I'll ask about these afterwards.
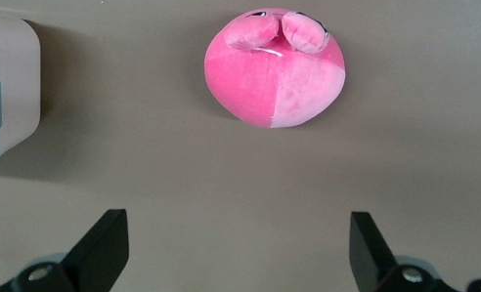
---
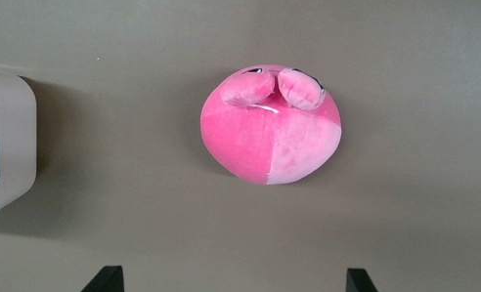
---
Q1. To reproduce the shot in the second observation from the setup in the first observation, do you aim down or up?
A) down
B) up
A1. B)

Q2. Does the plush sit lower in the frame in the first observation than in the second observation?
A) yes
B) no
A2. B)

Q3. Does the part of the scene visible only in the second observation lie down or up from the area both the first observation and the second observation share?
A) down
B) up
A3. B)

